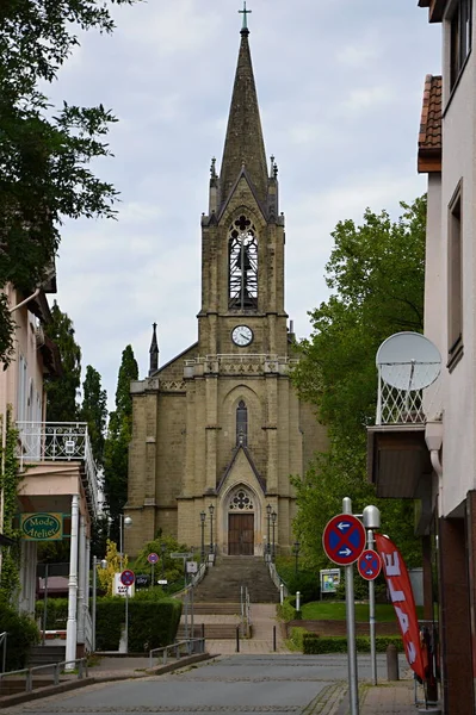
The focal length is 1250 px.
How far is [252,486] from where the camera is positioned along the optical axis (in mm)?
75688

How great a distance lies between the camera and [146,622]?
1366 inches

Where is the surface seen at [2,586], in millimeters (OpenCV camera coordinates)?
(-4554, 4450, 24172)

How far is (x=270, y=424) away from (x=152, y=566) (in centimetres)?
1447

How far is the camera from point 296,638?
131ft

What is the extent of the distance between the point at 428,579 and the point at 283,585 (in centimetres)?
4502

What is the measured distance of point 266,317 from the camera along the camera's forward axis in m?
79.6

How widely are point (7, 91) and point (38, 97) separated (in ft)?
2.19

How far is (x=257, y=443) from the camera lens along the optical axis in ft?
255

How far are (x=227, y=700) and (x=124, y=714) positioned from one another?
9.42 feet

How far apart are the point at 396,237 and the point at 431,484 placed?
18415 mm

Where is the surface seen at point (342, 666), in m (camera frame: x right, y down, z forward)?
(2.48, 7.32, 29.50)

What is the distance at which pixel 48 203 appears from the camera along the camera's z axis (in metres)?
12.3

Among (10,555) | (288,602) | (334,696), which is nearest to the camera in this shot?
(334,696)

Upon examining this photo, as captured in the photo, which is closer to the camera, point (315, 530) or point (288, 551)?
point (315, 530)

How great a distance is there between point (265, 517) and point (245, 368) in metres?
9.61

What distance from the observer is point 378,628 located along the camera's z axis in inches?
1550

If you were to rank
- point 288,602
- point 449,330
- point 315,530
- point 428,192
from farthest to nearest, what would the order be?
point 288,602 > point 315,530 > point 428,192 > point 449,330

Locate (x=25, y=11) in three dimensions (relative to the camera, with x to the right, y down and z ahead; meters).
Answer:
(-2.10, -3.43, 12.34)

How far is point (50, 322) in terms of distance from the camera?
1215 inches

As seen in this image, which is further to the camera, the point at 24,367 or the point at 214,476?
the point at 214,476

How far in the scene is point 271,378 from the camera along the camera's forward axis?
3049 inches

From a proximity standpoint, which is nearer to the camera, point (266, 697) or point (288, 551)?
point (266, 697)
